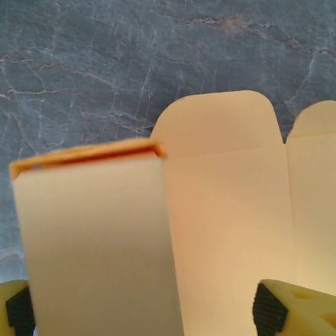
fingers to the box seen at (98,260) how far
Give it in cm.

About 2.5 cm.

